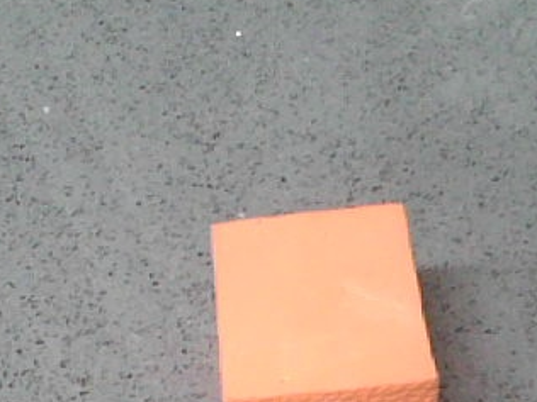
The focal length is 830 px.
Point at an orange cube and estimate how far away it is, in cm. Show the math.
Location: (327, 365)
Opposite edges: (220, 351), (427, 332)
Apparent size = sqrt((427 - 220)^2 + (351 - 332)^2) = 208 px
Real size ≈ 5.7 cm
Depth = focal length * real size / apparent size = 830 * 5.7 / 208 = 22.7 cm
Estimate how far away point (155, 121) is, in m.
0.370
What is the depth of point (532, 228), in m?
0.322
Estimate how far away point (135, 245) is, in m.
0.332
